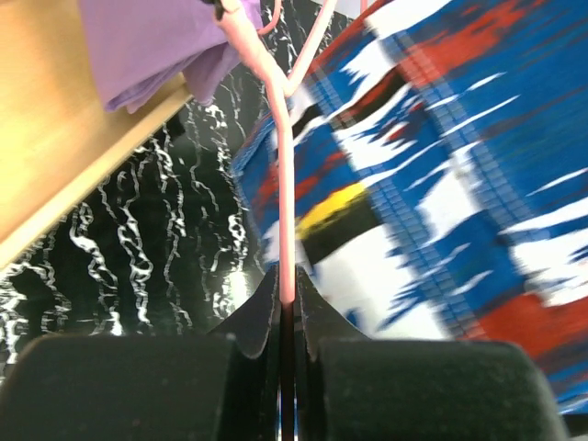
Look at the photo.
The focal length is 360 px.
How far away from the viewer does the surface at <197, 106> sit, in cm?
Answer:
It's 58.4 centimetres away.
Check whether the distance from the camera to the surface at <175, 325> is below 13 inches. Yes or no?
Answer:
no
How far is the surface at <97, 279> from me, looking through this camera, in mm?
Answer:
It's 446 millimetres away.
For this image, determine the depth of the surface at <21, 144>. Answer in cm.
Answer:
The camera is 42.0 centimetres from the surface at <21, 144>.
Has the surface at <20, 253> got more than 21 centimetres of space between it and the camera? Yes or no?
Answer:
yes
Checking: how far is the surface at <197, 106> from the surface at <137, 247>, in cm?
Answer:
~25.2 centimetres
